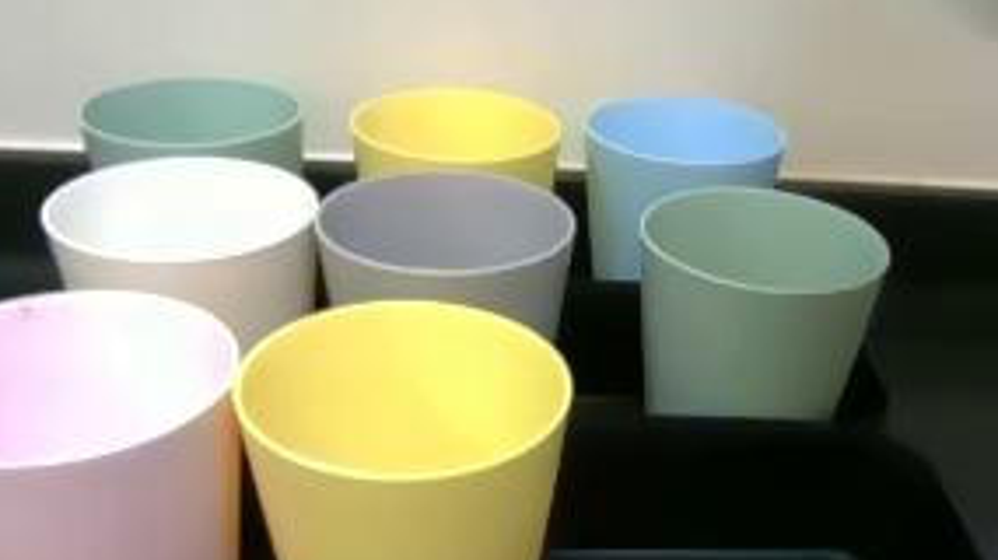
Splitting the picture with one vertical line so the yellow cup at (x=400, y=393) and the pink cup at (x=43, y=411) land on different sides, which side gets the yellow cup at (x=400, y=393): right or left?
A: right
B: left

A: right

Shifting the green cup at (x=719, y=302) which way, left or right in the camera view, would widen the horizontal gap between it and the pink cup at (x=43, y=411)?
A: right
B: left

A: right

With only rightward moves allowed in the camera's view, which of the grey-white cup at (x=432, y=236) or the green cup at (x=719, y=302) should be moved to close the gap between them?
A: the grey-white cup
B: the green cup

A: the grey-white cup

